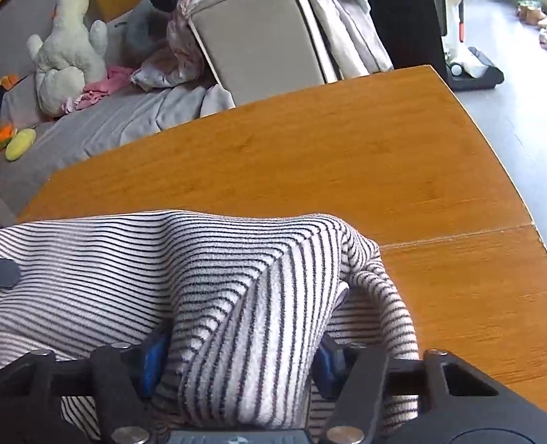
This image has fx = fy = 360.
> is the plush toy nearer to camera compared to point (137,132)
Reply YES or NO. It may not be in the frame, in which case answer "not visible".
NO.
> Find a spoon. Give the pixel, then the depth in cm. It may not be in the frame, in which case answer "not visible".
not visible
> quick check: the wooden table located at (331,166) or point (435,185) closer to cam? Use a full sentence. It may not be in the frame, in which case answer "not visible".
Between the wooden table located at (331,166) and point (435,185), the lens is nearest to point (435,185).
> Where in the image can you see the grey sofa? It may not be in the frame, in which case answer "not visible".
(116,122)
> What's the z-distance of point (34,24) from the camera? Tell me briefly.
Point (34,24) appears at a camera distance of 144 cm.
